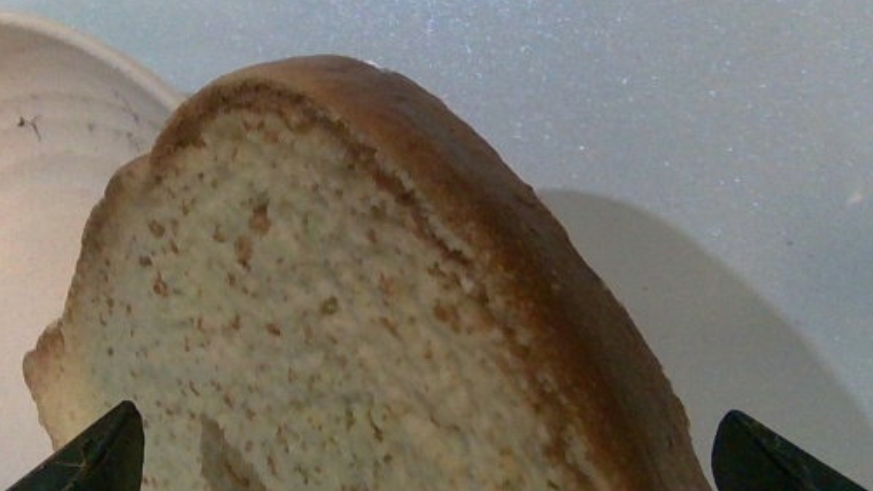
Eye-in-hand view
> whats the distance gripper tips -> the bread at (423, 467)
The bread at (423, 467) sits 0.026 m from the gripper's fingertips.
